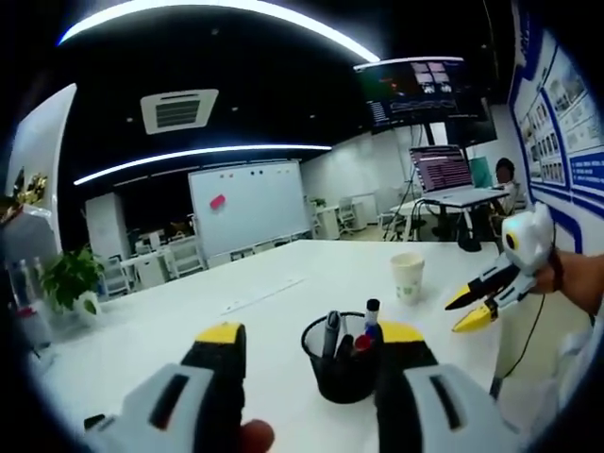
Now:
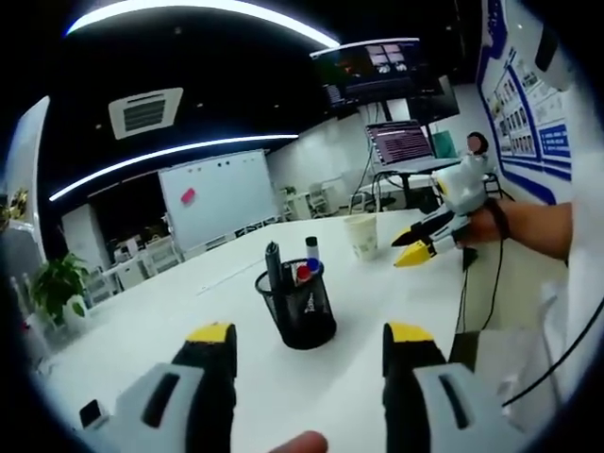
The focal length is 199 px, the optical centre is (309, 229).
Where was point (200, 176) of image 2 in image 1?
[232, 183]
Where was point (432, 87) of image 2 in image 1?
[476, 112]
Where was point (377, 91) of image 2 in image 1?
[421, 112]
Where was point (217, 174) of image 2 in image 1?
[249, 182]
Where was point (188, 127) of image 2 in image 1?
[221, 130]
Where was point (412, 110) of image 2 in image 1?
[450, 133]
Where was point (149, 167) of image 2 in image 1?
[180, 165]
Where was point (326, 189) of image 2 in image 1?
[355, 204]
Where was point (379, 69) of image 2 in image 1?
[425, 89]
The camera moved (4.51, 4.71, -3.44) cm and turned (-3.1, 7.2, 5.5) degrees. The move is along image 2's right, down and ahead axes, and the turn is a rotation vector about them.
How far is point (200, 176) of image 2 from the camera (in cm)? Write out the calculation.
Match in image 1: (232, 183)
Lens distortion: too large to triangulate
Depth ≈ 123.3 cm
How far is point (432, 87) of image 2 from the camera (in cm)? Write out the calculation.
Match in image 1: (476, 112)
Lens distortion: too large to triangulate
Depth ≈ 63.9 cm
